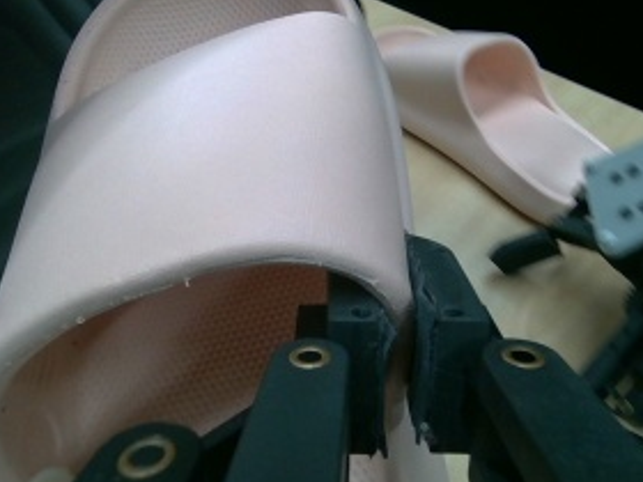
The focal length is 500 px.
What's the distance to the surface at (492, 391) from the camera position?
6.6 cm
In this picture, how far from the camera is the surface at (324, 393)?
6.4 cm
is the camera less than 10 cm away from the surface at (497, 395)
True or false?
true
If you stretched a string from the surface at (322, 370) straight to the surface at (492, 391), how long would it be?
2.3 cm
Pick the nearer of the surface at (127, 53) and the surface at (322, 370).
the surface at (322, 370)
distance from camera to the surface at (490, 372)?
6.7 cm
